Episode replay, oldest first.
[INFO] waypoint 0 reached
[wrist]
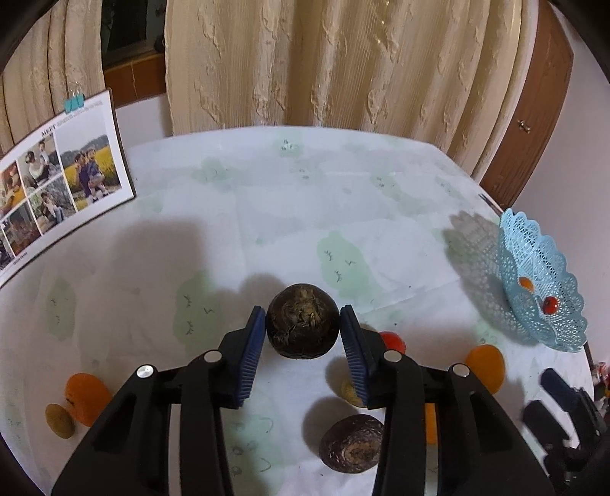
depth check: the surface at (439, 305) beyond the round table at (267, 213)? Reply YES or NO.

NO

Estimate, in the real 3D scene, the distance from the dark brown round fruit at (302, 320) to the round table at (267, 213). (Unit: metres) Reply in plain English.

The estimated distance from the round table at (267, 213) to the dark brown round fruit at (302, 320) is 0.142 metres.

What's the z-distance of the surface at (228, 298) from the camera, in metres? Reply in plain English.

The image puts the surface at (228, 298) at a depth of 0.166 metres.

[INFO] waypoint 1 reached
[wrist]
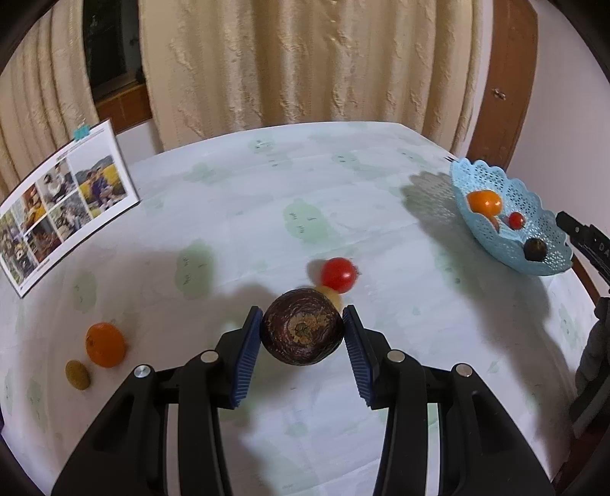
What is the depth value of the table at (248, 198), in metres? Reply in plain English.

The table at (248, 198) is at a depth of 0.272 metres.

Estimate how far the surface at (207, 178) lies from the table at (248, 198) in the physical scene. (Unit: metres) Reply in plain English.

As the crow flies, the table at (248, 198) to the surface at (207, 178) is 0.091 metres.

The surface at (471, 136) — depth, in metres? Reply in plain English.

The z-distance from the camera to the surface at (471, 136) is 1.039 metres.

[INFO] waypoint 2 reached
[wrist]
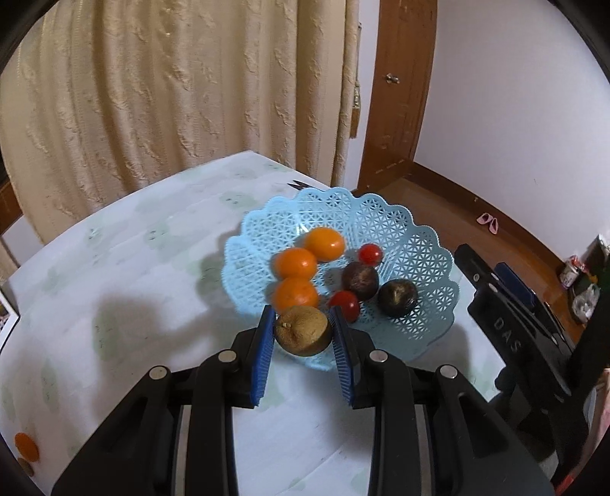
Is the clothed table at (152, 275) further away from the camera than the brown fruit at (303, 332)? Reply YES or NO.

YES

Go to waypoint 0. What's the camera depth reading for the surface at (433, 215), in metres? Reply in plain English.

From where the picture was taken, the surface at (433, 215) is about 0.266 metres away.

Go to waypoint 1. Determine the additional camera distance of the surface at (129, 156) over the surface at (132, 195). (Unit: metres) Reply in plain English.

Relative to the surface at (132, 195), the surface at (129, 156) is further back by 0.245 metres.

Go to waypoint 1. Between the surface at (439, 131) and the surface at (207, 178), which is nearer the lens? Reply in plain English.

In the comparison between the surface at (207, 178) and the surface at (439, 131), the closer to the camera is the surface at (207, 178).

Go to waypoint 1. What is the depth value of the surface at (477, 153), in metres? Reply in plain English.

In camera coordinates, the surface at (477, 153) has a depth of 1.198 metres.

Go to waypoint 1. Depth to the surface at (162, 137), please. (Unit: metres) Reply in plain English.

By my estimate, the surface at (162, 137) is 0.460 metres from the camera.

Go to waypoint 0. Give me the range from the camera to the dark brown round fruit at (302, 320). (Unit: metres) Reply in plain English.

The estimated depth of the dark brown round fruit at (302, 320) from the camera is 0.111 metres.

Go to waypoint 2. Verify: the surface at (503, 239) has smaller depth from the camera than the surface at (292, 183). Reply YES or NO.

NO

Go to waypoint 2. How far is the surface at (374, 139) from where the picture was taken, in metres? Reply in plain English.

The range from the camera to the surface at (374, 139) is 1.391 metres.

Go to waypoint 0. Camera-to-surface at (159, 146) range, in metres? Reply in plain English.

From where the picture was taken, the surface at (159, 146) is about 0.266 metres away.

